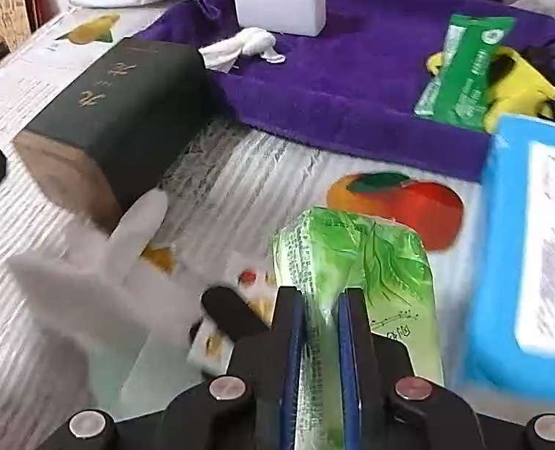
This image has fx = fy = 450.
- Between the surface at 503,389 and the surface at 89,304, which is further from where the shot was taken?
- The surface at 89,304.
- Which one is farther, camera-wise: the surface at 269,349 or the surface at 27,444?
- The surface at 27,444.
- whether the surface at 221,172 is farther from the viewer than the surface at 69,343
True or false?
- True.
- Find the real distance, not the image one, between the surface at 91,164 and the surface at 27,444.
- 158 mm.
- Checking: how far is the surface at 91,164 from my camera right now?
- 231 mm.
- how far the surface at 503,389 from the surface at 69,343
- 215 mm.
